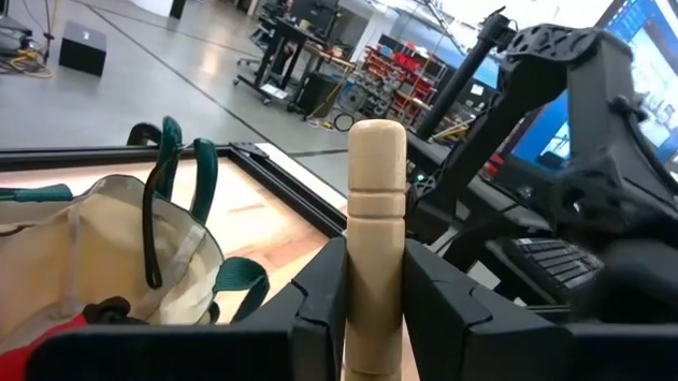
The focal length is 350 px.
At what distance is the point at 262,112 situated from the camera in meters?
3.890

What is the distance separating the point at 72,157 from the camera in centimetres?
44.8

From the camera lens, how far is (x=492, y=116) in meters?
0.441

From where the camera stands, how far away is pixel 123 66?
10.457ft

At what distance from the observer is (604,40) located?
0.315 meters

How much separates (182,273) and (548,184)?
0.963 meters

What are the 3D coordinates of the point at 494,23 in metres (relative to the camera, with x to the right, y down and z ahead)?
(0.421, -0.453, 0.933)

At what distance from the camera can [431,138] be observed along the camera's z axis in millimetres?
1041

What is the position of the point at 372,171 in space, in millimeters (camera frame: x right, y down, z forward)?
(9, -5, 96)

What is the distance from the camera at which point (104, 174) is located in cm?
47.0

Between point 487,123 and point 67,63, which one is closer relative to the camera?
point 487,123

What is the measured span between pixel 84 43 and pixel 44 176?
2.978 meters

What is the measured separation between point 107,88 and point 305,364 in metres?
3.283

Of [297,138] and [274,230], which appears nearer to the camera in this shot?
[274,230]

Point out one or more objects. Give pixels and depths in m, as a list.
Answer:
- trowel (377, 200): 0.096 m

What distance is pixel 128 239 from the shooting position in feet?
0.841

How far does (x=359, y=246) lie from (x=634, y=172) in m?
0.251
